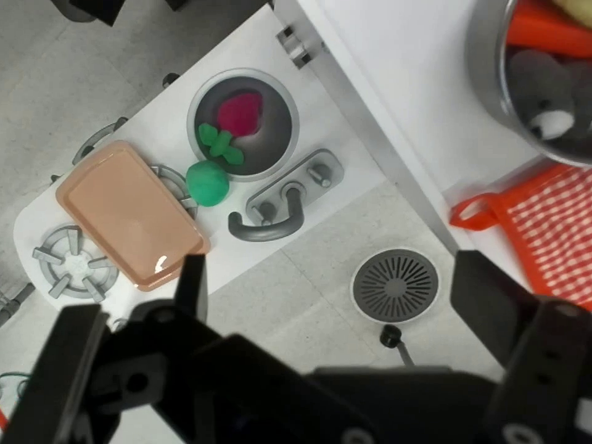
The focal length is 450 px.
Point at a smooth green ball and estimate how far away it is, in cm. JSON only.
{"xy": [208, 183], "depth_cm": 64.8}
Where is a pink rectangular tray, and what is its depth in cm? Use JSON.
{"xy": [134, 216], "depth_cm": 69.7}
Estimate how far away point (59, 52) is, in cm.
108.1
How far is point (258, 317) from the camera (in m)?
1.277
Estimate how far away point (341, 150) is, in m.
0.654
